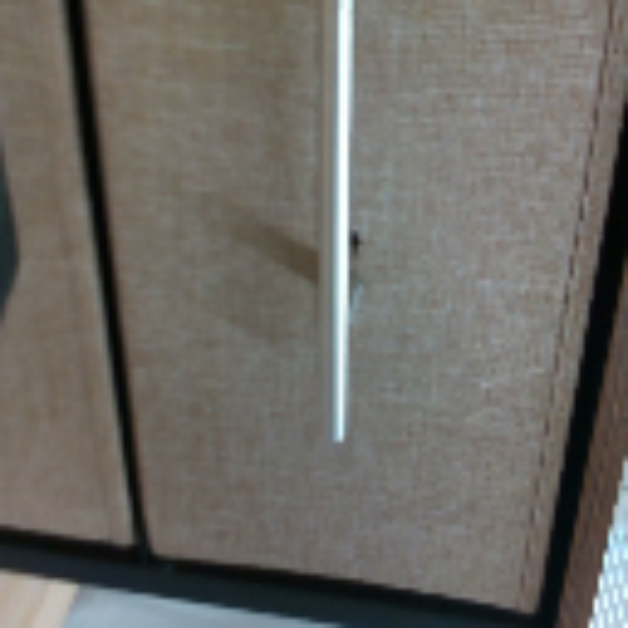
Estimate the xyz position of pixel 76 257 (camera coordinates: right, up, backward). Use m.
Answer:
(-0.104, 0.018, -0.267)

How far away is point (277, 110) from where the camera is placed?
0.778 ft

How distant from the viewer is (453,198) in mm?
236

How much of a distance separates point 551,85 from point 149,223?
0.164 metres

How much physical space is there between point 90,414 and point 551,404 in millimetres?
211

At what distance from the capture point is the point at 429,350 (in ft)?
0.847

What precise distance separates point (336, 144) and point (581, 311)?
4.31 inches

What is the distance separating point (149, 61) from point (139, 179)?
0.036 m

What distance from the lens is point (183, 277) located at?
26.6 cm

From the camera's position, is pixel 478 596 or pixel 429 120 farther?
pixel 478 596

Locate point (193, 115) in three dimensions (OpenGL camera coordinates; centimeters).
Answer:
(-4.8, 5.9, -24.2)

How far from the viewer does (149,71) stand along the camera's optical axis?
23.9cm

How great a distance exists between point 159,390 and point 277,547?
85 mm

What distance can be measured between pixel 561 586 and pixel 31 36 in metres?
0.293

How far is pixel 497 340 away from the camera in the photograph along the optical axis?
0.253 metres

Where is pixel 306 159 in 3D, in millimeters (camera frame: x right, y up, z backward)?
(-3, 46, -242)

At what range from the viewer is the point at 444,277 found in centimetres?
24.7

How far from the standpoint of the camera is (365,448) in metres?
0.280

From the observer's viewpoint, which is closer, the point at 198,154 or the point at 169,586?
the point at 198,154

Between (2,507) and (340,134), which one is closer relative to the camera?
(340,134)

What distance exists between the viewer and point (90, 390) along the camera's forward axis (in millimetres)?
288
